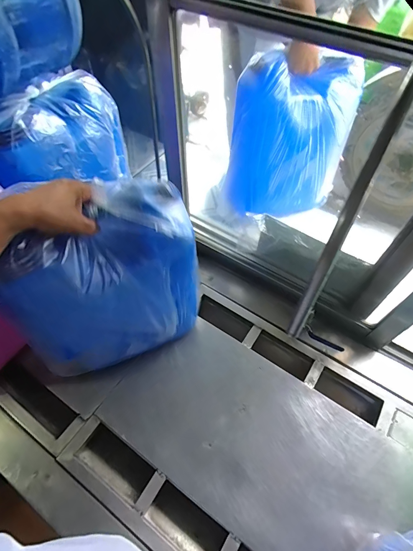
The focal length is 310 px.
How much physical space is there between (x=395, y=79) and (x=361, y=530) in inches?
55.10

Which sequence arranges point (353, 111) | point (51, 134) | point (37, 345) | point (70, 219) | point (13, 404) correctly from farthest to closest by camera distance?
1. point (353, 111)
2. point (13, 404)
3. point (51, 134)
4. point (37, 345)
5. point (70, 219)

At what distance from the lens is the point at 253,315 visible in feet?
2.681

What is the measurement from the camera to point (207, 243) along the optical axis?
2.801ft

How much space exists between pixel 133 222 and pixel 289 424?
532mm

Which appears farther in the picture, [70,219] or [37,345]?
[37,345]

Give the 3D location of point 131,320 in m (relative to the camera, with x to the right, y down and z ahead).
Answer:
(-0.138, 0.084, 0.576)

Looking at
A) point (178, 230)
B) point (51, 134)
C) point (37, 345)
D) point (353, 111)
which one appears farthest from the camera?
point (353, 111)

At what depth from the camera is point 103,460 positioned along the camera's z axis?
26.85 inches

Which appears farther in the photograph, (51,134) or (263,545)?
(51,134)

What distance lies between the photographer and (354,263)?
695 millimetres

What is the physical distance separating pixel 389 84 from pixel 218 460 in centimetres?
139.2

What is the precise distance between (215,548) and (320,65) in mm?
1035

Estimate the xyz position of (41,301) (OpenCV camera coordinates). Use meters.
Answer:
(-0.235, 0.037, 0.445)

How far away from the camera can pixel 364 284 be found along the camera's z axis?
2.337 ft

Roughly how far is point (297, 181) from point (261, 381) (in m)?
0.547

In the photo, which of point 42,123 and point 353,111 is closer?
point 42,123

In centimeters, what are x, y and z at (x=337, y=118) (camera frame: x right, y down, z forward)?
(33.3, -39.9, 79.6)

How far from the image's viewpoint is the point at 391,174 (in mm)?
1396

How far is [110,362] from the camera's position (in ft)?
2.277

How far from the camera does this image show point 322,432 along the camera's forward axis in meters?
0.664

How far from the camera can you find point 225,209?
0.975 meters

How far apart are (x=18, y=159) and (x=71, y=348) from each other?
14.96 inches
